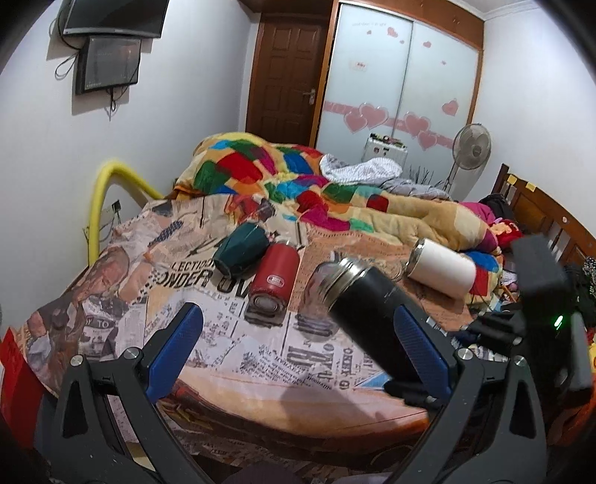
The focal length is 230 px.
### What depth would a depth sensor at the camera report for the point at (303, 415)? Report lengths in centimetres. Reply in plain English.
Maybe 21.3cm.

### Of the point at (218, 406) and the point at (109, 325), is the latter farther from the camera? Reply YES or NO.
YES

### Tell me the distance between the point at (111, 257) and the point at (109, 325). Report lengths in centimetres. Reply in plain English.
Roughly 22.8cm.

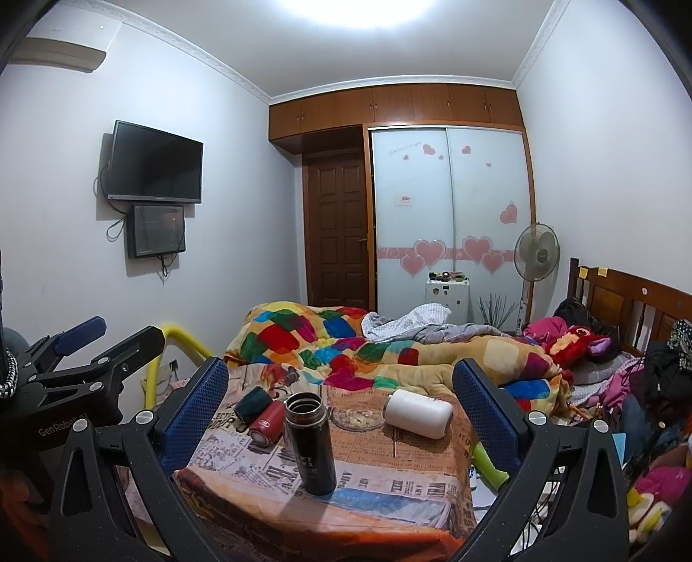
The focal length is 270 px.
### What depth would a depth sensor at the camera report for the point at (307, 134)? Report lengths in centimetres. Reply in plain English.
Maybe 235.3cm.

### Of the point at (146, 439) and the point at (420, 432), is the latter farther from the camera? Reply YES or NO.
YES

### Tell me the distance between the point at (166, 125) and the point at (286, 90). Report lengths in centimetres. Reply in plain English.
Roughly 147.6cm.

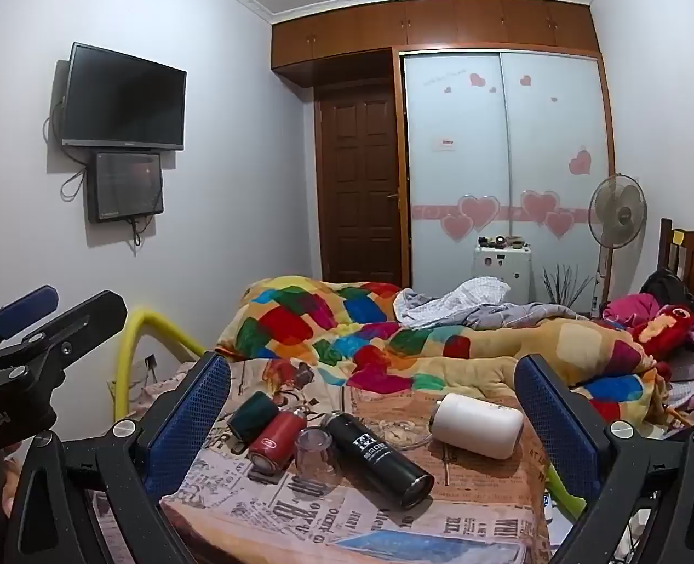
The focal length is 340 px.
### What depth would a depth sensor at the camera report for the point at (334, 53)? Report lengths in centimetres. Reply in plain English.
Maybe 209.6cm.

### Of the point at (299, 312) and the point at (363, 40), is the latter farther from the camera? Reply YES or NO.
YES

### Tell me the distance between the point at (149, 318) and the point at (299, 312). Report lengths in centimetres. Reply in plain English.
Roughly 82.2cm.

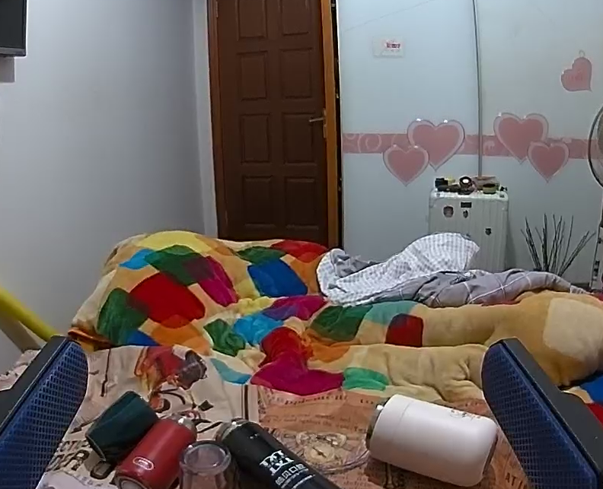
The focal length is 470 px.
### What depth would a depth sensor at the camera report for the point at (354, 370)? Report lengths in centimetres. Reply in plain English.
Maybe 88.0cm.

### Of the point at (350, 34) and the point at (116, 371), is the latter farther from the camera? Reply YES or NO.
NO

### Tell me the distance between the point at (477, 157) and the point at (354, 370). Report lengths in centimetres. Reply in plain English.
Roughly 163.2cm.

